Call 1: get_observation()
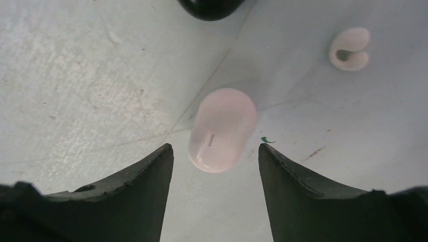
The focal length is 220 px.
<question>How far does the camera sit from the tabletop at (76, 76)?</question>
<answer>142mm.</answer>
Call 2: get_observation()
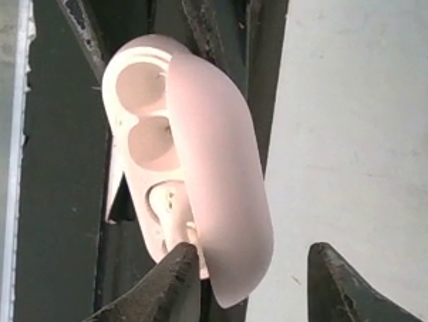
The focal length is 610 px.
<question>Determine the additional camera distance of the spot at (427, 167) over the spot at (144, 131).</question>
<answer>152mm.</answer>
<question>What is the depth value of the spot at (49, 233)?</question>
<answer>382mm.</answer>
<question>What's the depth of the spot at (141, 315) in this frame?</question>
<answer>98mm.</answer>
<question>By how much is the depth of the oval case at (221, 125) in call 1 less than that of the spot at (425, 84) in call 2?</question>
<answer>167mm.</answer>
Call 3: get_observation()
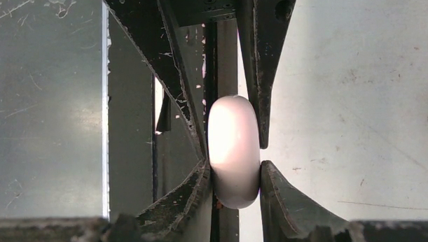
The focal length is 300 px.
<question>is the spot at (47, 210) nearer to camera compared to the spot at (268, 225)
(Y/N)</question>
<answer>N.</answer>
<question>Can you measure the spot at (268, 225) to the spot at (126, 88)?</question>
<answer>279mm.</answer>
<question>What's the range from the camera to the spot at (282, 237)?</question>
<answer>71mm.</answer>
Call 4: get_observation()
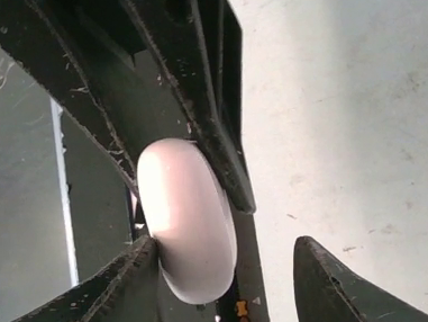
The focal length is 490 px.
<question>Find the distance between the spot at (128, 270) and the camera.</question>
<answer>110mm.</answer>
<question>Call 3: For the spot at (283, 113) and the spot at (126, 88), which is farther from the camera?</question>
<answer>The spot at (126, 88).</answer>
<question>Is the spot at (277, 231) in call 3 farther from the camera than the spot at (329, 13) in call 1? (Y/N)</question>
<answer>N.</answer>
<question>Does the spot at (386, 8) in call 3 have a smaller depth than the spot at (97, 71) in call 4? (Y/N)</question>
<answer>N.</answer>
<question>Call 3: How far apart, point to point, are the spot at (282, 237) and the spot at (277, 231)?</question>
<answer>8mm.</answer>
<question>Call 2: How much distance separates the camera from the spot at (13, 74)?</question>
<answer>379mm.</answer>
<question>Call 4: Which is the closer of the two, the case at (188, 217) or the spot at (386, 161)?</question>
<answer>The case at (188, 217).</answer>
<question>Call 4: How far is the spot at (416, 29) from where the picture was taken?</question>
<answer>263mm.</answer>
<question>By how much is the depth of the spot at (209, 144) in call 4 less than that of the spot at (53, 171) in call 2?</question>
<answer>215mm.</answer>
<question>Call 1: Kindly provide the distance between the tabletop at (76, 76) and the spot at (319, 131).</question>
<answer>183mm.</answer>
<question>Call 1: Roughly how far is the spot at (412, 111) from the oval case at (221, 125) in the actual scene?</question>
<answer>160mm.</answer>
